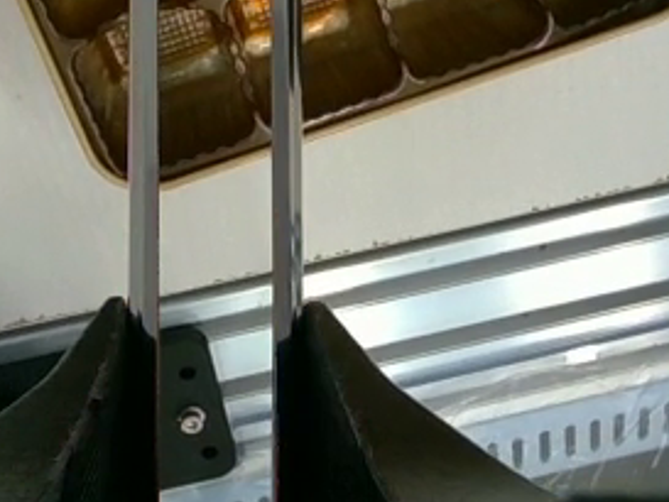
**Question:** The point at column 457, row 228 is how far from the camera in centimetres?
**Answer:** Somewhere near 36.2 cm.

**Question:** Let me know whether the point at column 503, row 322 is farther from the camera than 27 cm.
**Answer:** yes

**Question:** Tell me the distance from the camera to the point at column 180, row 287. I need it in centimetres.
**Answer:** It's roughly 35.2 cm from the lens.

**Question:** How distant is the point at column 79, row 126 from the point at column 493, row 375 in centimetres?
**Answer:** ~21.5 cm

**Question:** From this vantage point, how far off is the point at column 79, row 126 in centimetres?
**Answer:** About 25.2 cm.

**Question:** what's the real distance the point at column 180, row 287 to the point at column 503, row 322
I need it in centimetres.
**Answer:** 12.9 cm

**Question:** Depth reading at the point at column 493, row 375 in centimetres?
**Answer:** The depth is 40.1 cm.

